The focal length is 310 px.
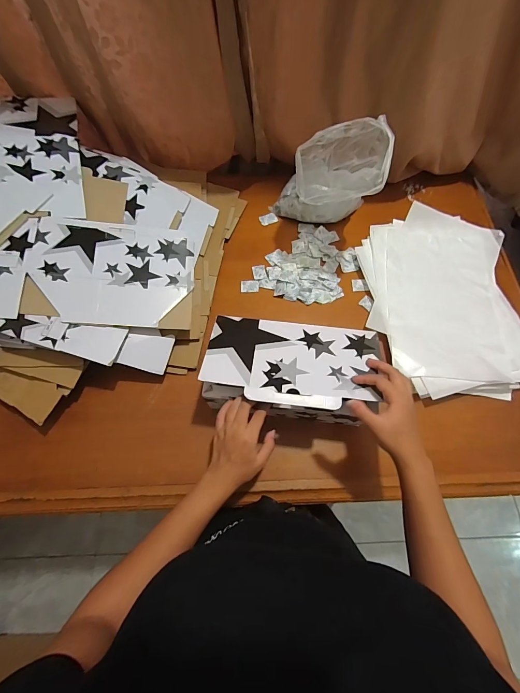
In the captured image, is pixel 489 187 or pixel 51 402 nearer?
pixel 51 402

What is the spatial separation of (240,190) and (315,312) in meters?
0.381

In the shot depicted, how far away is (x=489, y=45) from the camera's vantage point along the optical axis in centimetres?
54.5

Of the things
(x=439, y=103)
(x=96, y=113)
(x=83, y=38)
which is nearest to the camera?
(x=83, y=38)

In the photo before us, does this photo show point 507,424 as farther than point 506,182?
No

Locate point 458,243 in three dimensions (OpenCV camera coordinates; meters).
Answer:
(0.448, -0.234, 0.696)

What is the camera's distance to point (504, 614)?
109.1 cm

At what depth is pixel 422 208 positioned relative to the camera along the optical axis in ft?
2.334

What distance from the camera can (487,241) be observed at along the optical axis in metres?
0.688

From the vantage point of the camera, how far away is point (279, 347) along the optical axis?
0.502 metres

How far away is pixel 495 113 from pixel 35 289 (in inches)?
38.48

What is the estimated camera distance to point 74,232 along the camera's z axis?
0.568 m

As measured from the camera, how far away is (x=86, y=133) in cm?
73.7

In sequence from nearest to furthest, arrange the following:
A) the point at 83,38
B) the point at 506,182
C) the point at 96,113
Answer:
1. the point at 83,38
2. the point at 96,113
3. the point at 506,182

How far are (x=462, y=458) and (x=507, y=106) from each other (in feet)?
2.359

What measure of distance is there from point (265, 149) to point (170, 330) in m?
0.487

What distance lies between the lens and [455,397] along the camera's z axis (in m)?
0.584

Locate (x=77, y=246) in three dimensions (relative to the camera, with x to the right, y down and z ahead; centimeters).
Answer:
(-33.2, -18.3, 56.2)

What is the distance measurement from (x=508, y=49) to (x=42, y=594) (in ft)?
6.615

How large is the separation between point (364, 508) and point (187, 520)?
3.256 feet

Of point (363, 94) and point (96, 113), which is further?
point (96, 113)

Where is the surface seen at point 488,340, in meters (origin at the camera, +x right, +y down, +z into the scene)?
(0.451, -0.013, 0.609)

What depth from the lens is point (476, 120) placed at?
670 mm
